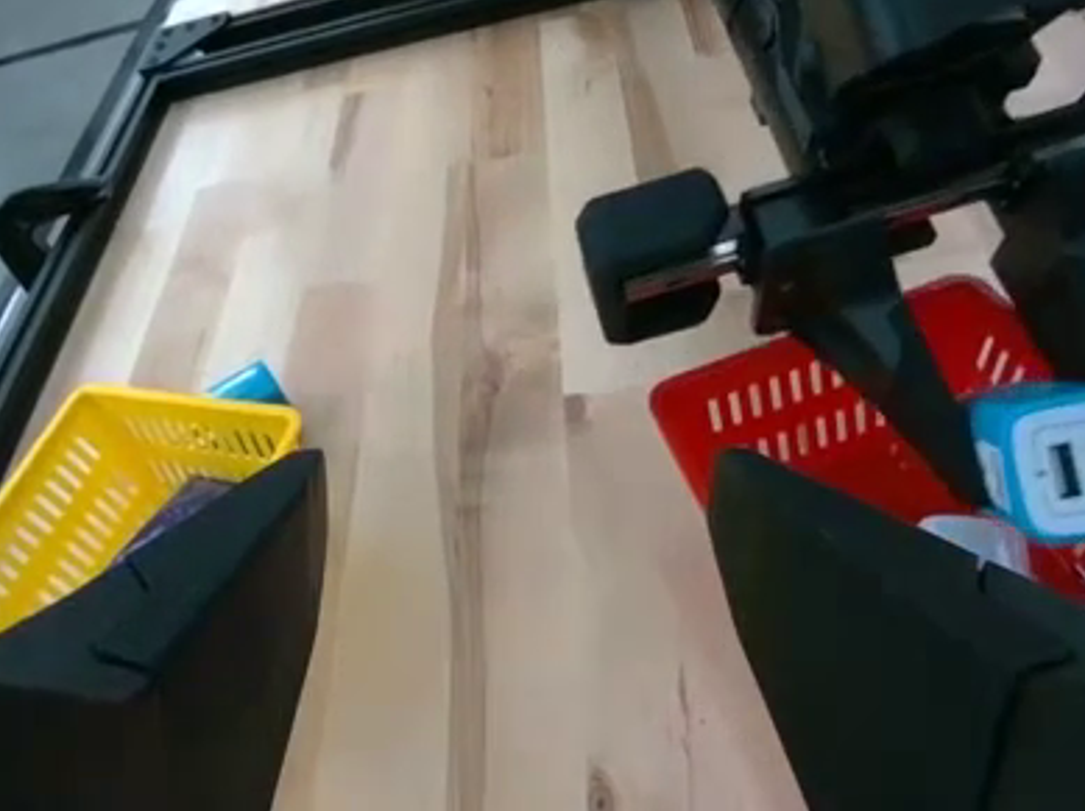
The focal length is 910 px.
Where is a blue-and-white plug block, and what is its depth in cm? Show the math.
Position in the image: (1069, 450)
Edges: (1063, 385), (1082, 539)
Apparent span = √((1082 - 1063)² + (539 - 385)²) = 155 px
True span ≈ 3.3 cm
Distance from the camera = focal length × true span / apparent span = 910 × 3.3 / 155 = 19.4 cm
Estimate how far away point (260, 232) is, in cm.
50.7
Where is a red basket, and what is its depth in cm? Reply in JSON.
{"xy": [765, 399], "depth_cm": 28.3}
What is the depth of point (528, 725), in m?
0.283
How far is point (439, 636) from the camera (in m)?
0.312
